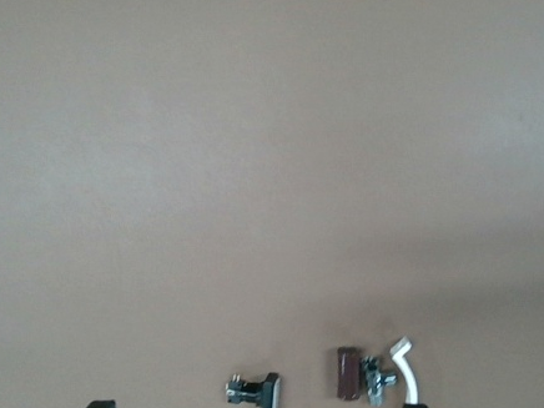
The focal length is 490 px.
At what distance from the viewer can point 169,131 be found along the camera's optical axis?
1.950 feet

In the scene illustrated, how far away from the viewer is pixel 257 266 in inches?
23.39

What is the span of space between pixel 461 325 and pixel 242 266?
0.930ft

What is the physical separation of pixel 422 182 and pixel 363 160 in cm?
7.7

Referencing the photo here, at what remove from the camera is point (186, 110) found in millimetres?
594

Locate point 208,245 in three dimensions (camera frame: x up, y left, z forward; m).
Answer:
(-0.051, 0.077, 0.595)

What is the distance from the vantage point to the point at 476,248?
0.586 metres

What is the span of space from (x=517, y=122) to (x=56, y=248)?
58.3 cm

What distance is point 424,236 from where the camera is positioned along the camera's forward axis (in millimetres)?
588

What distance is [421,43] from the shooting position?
1.919ft

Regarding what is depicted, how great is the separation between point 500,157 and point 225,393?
0.450m

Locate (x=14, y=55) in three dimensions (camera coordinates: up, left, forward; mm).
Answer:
(174, 304, 598)

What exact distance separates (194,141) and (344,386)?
13.66 inches

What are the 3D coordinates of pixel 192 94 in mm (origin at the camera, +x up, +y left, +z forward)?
(129, 94, 593)

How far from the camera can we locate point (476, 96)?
58.4cm

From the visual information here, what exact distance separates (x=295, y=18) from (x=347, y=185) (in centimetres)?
20.6

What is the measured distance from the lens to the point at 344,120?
589 mm

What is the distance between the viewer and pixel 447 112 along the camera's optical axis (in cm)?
58.5
